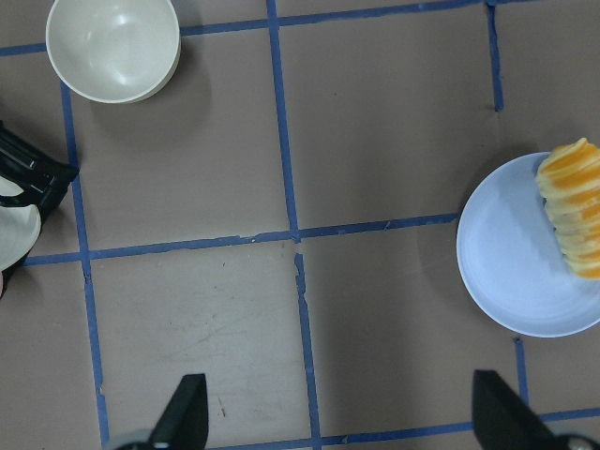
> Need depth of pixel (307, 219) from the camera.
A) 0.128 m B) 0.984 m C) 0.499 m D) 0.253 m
C)
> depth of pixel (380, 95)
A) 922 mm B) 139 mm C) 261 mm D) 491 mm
D)
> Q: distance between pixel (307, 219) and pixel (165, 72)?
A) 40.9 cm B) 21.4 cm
B)
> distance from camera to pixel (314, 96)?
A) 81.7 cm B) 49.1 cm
B)
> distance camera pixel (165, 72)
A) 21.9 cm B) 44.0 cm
B)
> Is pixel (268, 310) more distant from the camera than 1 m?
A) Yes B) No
B)
